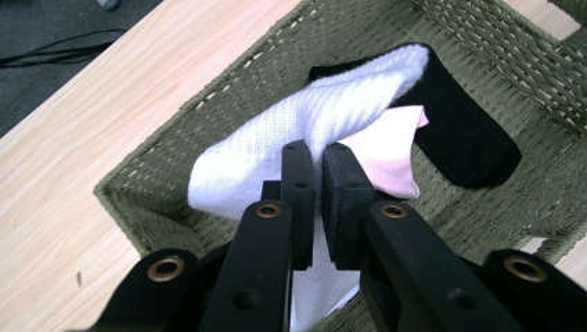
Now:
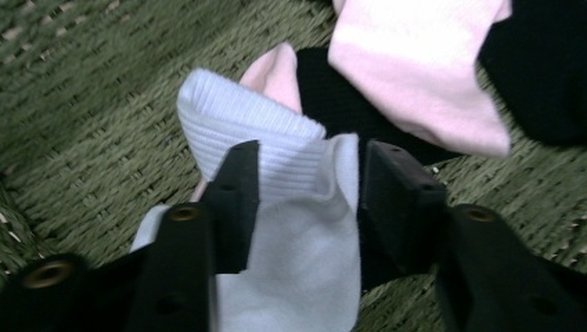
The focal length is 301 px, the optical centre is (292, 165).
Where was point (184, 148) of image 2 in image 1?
hidden
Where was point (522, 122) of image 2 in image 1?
[448, 176]
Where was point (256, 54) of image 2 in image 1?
hidden
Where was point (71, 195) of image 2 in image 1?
[219, 234]
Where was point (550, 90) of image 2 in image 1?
[461, 157]
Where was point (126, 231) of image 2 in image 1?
hidden
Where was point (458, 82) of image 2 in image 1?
[399, 162]
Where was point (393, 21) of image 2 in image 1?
[363, 136]
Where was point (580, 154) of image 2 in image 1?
[488, 190]
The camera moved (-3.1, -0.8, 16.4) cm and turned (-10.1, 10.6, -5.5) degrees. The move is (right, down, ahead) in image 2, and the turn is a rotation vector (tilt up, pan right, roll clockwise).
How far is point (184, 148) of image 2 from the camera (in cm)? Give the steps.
In image 1: hidden, so can't triangulate
Estimated depth ≈ 15.9 cm
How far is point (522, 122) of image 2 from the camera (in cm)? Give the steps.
In image 1: (448, 176)
Lens distortion: small
With the camera's turn undone = (448, 176) rotated by (10.1, -10.6, 5.5) degrees = (384, 135)
Disparity in x = 384 - 522 = -138 px
Pixels from centre = 384 - 292 = 92 px
Depth = (focal length × move right - pixels from centre × move ahead) / disparity = (301 × (-3.1) - 92 × 16.4) / (-138) = (-933.1 - 1508.8) / (-138) = -2441.9 / (-138) = 17.7 cm
